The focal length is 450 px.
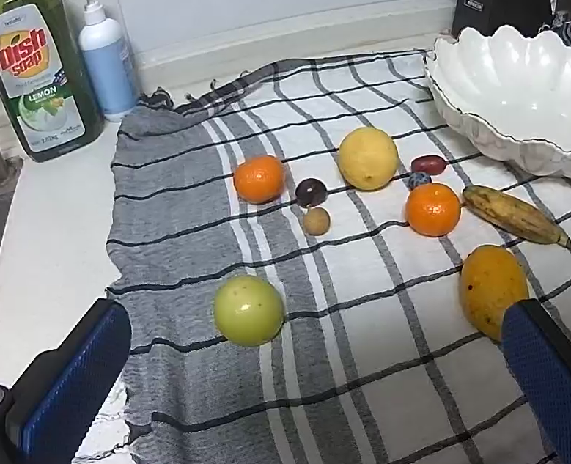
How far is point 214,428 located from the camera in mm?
273

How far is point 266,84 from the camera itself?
58.1 cm

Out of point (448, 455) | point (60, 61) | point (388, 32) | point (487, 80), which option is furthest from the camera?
point (388, 32)

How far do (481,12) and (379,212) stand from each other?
0.409 meters

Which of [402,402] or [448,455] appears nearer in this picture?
[448,455]

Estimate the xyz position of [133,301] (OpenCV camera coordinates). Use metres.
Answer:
(-0.124, 0.059, 0.352)

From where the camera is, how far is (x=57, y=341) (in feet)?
1.093

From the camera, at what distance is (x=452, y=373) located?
27.8 centimetres

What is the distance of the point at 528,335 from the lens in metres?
0.092

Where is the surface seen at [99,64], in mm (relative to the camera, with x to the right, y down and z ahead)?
(-236, -201, 500)

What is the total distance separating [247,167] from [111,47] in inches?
10.33

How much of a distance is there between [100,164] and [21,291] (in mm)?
191

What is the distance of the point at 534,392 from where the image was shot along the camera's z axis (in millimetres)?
85

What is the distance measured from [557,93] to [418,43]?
0.804 ft

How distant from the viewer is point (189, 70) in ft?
1.974

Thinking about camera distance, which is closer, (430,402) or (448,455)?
(448,455)

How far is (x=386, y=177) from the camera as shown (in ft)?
1.292

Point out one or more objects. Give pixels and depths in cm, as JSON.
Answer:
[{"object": "mango", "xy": [493, 288], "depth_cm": 28.2}, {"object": "empty white bowl", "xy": [544, 105], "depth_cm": 47.9}, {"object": "checked cloth", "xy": [394, 380], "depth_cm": 28.3}, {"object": "green apple", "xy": [249, 310], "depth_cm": 29.5}, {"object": "banana", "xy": [515, 215], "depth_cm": 33.9}]
